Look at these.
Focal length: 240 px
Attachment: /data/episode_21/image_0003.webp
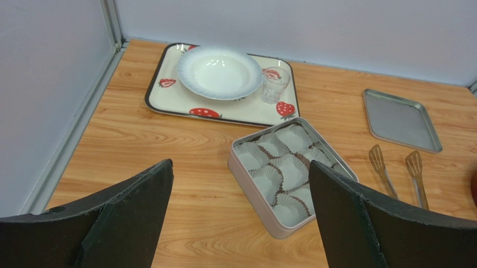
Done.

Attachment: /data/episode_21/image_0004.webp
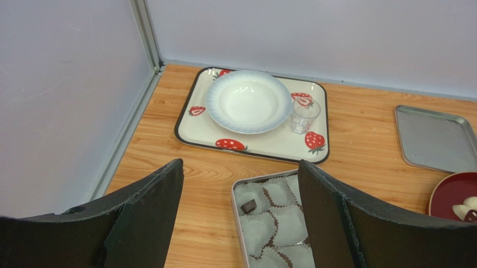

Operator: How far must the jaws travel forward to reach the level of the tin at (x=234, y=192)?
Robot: Close to 13.3 cm.
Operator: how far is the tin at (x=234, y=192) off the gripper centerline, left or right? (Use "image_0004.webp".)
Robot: That's 1.4 cm left.
